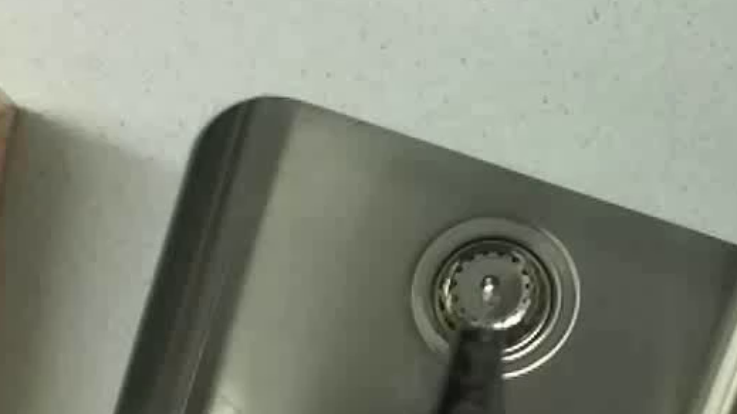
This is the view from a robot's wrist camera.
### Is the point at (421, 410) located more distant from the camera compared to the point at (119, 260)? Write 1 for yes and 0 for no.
1

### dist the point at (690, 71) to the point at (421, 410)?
13.0 in.

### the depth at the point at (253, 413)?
29.0 in.

